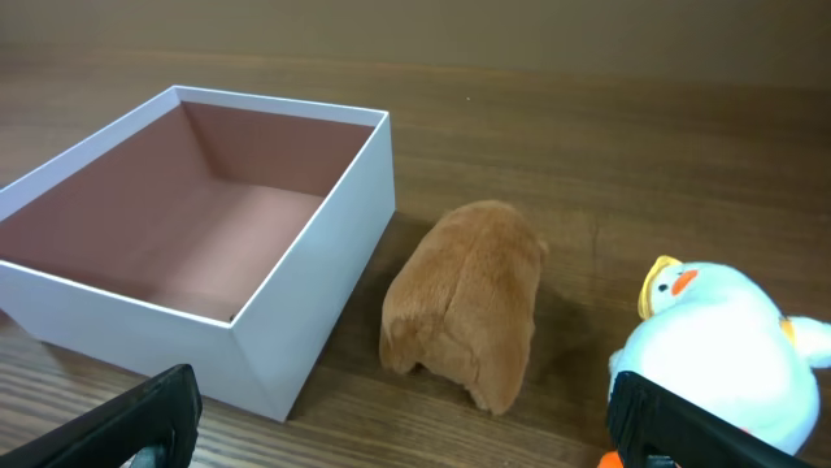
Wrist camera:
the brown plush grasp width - 7.1 centimeters
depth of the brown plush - 19.6 centimeters
